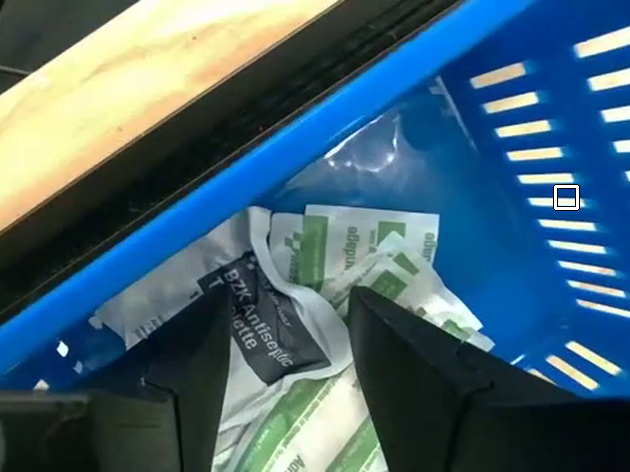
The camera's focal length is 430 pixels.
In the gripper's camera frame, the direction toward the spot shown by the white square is up.
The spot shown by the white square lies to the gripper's right.
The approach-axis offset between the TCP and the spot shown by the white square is 0.8 centimetres.
